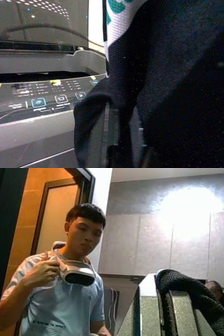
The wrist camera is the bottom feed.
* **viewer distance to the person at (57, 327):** 1.114 meters
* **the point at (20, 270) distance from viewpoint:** 1.121 meters
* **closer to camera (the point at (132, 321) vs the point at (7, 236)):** The point at (132, 321)
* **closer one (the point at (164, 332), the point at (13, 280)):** The point at (164, 332)
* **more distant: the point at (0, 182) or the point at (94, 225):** The point at (94, 225)
